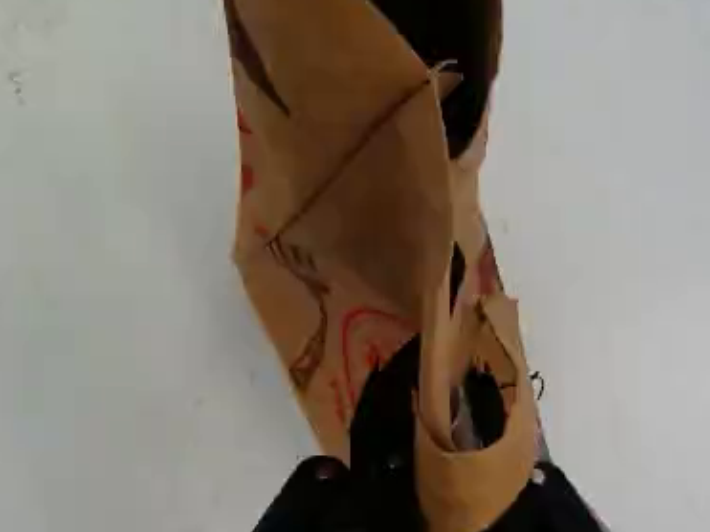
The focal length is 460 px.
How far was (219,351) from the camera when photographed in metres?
0.419

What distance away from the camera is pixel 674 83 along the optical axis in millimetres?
459

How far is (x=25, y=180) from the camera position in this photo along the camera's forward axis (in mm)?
406

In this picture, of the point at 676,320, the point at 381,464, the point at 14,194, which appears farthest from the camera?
the point at 676,320

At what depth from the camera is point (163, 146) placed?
0.415 m

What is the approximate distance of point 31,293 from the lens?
16.01 inches

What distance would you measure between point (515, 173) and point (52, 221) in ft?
1.330

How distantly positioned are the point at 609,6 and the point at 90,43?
1.596 ft

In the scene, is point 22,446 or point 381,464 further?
point 22,446

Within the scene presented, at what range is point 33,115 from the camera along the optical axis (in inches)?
16.01

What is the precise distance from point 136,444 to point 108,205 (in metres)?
0.201

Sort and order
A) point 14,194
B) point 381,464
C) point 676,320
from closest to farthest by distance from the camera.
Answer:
point 381,464
point 14,194
point 676,320

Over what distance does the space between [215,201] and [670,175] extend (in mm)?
469

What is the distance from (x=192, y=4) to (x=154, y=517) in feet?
1.435

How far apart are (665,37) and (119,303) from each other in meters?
0.601

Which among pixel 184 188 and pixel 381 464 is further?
pixel 184 188

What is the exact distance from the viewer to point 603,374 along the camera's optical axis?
45.3 cm

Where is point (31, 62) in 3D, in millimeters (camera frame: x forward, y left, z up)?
(406, 251, 160)

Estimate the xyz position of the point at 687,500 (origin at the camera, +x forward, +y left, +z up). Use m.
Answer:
(0.462, -0.384, -0.273)

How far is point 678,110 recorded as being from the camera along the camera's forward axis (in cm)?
46.0

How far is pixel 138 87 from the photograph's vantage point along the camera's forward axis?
41.3 centimetres

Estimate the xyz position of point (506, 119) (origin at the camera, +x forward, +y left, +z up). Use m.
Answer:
(0.442, -0.151, 0.146)
